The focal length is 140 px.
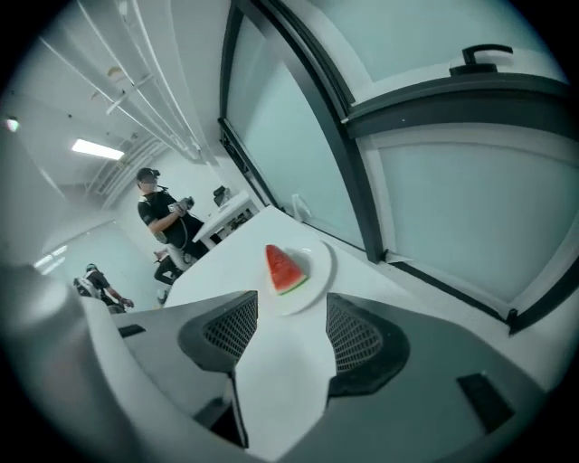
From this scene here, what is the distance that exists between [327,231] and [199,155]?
3128 mm

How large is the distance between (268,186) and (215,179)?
1.888m

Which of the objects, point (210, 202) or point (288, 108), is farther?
point (210, 202)

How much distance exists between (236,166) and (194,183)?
1.282 m

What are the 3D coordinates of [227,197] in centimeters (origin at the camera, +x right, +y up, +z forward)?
(-144.5, 70.3, 288.4)

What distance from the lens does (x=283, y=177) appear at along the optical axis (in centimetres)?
131.4

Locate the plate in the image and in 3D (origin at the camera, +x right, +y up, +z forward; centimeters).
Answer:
[316,269], at (3.8, -6.2, 20.3)

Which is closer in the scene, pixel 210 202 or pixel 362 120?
pixel 362 120

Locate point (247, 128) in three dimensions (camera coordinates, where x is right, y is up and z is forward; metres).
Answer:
(-0.446, 1.013, 1.171)

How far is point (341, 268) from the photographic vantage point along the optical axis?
18.3cm

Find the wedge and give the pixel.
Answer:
(284, 269)

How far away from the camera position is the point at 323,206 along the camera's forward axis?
1.064 m

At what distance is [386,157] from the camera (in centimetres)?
41.4

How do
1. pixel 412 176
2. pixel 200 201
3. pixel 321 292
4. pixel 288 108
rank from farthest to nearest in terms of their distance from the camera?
pixel 200 201 → pixel 288 108 → pixel 412 176 → pixel 321 292

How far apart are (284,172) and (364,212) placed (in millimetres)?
866

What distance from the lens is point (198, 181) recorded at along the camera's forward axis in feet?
9.208

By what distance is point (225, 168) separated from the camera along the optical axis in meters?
2.357

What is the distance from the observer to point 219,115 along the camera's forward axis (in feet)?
4.308

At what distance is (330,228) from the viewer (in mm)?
1214
